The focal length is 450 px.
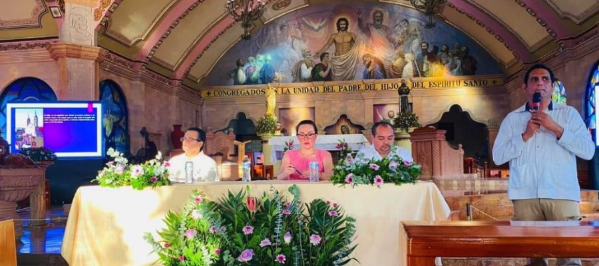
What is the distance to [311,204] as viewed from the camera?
131 inches

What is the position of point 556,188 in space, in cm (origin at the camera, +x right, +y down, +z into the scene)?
(155, 33, 270)

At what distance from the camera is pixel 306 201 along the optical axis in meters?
3.44

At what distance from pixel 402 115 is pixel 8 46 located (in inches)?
427

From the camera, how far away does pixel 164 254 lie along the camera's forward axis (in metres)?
3.40

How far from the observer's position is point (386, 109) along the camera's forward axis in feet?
61.5

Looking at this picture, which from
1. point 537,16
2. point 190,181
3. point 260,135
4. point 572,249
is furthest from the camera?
point 260,135

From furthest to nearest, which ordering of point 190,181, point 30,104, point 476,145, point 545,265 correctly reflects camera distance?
point 476,145, point 30,104, point 190,181, point 545,265

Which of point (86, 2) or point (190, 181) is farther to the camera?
point (86, 2)

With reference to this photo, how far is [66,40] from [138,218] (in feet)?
27.5

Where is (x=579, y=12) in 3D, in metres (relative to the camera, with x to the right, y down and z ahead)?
(7.09, -3.06, 11.34)

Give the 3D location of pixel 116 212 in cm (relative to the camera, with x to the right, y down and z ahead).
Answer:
(-151, 65, 368)

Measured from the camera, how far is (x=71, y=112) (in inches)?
356

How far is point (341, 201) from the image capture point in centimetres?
341

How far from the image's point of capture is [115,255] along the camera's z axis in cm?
366

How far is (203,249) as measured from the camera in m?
3.21

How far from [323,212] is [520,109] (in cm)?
153

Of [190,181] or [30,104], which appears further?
[30,104]

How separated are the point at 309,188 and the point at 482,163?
55.3 ft

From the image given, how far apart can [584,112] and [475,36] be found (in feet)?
23.1

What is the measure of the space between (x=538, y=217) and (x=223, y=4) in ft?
48.0

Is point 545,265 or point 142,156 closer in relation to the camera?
point 545,265

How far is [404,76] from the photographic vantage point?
60.8 ft
